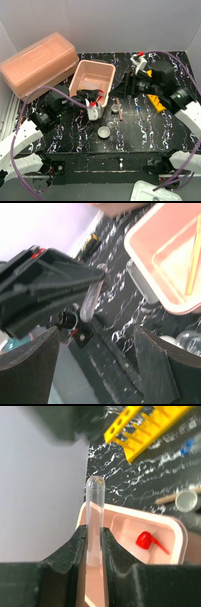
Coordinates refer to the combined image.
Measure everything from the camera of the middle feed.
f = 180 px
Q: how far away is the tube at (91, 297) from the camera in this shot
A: 19.1 centimeters
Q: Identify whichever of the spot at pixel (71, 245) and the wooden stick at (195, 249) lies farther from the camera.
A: the spot at pixel (71, 245)
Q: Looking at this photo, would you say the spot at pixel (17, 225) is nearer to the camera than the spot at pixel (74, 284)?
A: nope
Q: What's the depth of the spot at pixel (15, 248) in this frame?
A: 69.9 centimeters
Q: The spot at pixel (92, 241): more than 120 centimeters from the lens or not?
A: nope
